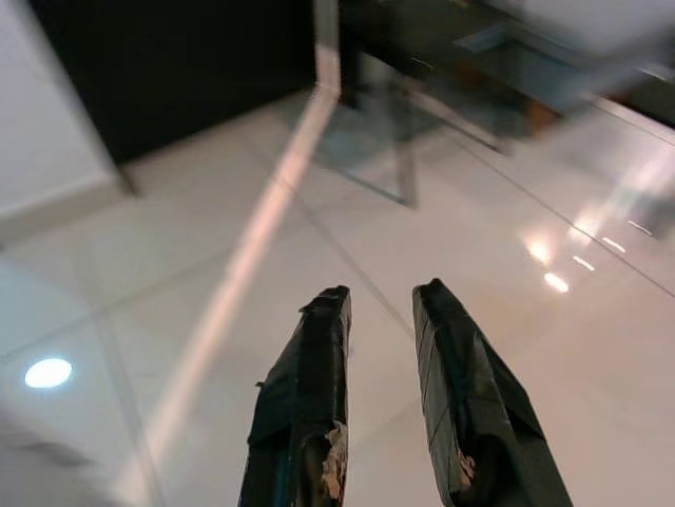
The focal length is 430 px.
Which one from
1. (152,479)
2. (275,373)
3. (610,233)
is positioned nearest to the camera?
(275,373)

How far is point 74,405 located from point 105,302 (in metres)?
0.235

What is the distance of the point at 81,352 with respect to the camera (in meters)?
0.934

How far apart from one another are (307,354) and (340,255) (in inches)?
39.19

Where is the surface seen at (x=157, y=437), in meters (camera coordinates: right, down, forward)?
(-0.357, 0.377, 0.837)

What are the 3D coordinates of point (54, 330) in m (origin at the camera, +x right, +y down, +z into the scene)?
(-0.647, 0.190, 0.966)

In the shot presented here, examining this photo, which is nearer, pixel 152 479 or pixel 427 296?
pixel 427 296

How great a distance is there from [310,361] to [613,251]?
1155mm

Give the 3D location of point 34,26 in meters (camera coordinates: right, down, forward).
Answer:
(-0.642, -0.463, 0.901)

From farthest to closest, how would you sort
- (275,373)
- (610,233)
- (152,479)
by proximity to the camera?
(610,233), (152,479), (275,373)

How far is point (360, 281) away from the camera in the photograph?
3.306 feet

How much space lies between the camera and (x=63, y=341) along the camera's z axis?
948mm

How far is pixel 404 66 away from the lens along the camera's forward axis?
0.946m

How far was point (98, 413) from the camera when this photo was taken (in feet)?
2.826

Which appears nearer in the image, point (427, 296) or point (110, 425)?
point (427, 296)

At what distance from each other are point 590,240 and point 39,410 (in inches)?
50.83

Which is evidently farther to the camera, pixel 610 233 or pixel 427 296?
pixel 610 233

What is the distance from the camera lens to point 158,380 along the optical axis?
0.897m

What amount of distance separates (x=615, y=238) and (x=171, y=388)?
108.8cm

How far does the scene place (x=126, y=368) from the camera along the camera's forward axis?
0.912 meters

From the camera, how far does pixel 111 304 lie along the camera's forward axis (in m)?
1.001

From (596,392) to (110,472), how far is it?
937mm

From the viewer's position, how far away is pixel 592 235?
41.49 inches
